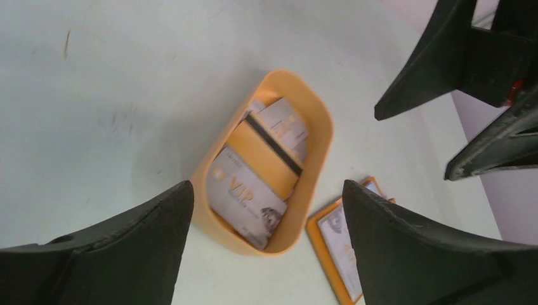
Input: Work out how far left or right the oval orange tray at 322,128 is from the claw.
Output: Right 6 centimeters
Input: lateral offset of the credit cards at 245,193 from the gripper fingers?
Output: Left 2 centimeters
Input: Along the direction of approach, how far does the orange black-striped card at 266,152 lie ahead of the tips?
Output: 10 centimeters
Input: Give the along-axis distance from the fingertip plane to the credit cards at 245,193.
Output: 5 centimeters
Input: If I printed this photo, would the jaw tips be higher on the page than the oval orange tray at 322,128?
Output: No
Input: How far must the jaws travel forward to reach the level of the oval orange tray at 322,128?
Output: 14 centimeters
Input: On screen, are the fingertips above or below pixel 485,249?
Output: Above
